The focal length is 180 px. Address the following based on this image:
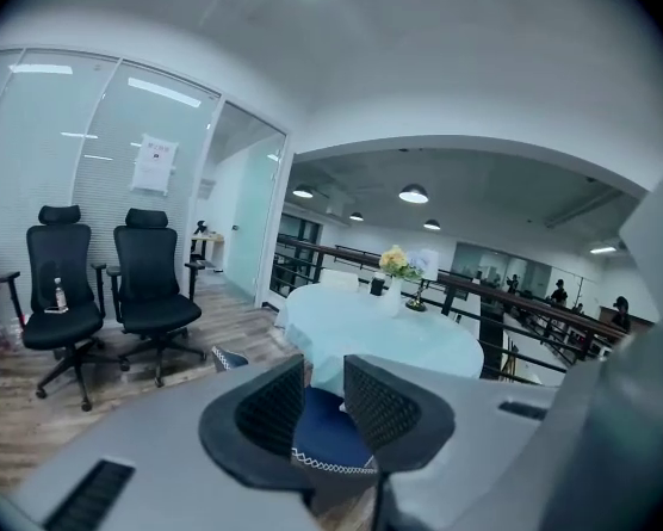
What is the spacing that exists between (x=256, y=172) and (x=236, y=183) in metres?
0.65

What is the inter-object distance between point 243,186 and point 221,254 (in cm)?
137.6

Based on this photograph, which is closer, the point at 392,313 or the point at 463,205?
the point at 392,313

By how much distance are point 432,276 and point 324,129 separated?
6.935ft

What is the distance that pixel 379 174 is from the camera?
16.067 feet

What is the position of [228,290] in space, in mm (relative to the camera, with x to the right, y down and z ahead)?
(-1654, 399, 2619)

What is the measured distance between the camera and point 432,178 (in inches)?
167.51

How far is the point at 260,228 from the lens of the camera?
2215 mm

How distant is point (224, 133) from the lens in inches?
68.55

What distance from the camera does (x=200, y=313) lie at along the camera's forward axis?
102.0 cm

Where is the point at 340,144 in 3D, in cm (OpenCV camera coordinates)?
(10.9, -135.1, 180.5)

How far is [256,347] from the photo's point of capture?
1.46m

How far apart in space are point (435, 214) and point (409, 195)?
10.561 feet

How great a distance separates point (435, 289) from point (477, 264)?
1.71 m

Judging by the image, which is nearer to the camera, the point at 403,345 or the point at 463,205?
the point at 403,345

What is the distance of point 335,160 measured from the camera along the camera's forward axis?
4.62 meters

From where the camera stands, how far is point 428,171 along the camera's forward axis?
399.7 cm

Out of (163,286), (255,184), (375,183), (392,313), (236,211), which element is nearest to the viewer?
(392,313)

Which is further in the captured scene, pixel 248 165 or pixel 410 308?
pixel 248 165

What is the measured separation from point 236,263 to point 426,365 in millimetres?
2766

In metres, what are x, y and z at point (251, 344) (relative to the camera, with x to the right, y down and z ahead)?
(-0.741, 0.729, 1.487)

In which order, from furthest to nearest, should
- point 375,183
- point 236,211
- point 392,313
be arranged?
point 375,183, point 236,211, point 392,313

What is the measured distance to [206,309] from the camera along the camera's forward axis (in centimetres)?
185.7
